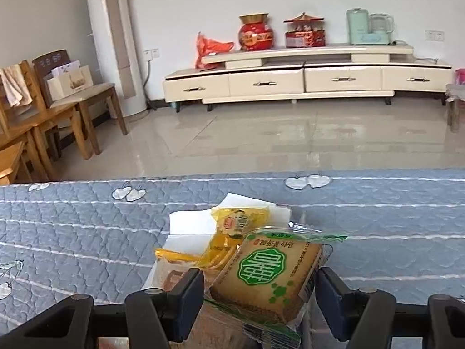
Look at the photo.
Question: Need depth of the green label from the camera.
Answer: Around 0.4 feet.

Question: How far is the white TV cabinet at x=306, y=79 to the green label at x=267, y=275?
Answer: Around 8.0 feet.

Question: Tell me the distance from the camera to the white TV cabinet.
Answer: Around 7.7 feet.

